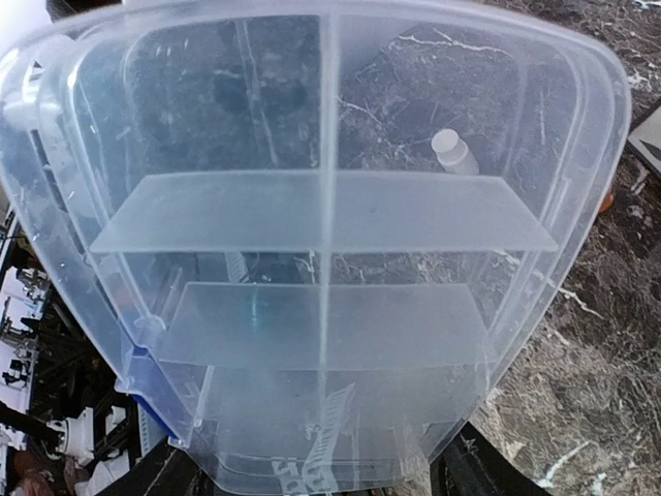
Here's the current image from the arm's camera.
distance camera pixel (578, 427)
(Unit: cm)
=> 19.6cm
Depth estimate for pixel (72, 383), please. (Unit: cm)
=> 215.2cm
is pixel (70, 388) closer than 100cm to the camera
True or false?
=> false
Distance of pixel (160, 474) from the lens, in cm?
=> 6.1cm
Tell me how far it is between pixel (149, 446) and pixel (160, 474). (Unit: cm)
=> 67.4cm
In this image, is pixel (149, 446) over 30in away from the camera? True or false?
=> false
